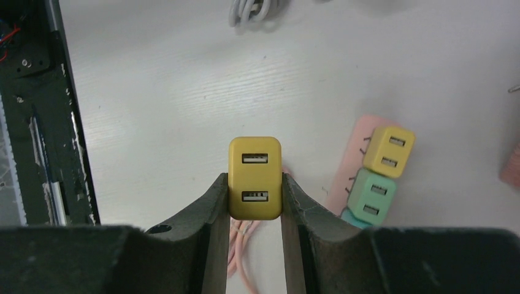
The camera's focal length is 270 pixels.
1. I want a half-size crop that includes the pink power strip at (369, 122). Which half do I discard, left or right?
Left.
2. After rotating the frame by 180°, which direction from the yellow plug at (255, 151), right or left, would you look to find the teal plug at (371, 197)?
Left.
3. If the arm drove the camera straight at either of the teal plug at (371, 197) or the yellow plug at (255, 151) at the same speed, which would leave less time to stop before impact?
The yellow plug.
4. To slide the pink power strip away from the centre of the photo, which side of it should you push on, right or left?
Left.
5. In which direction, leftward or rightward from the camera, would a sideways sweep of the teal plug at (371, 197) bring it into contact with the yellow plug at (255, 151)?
Leftward.
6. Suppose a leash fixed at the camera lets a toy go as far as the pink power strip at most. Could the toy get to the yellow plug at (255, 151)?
Yes.
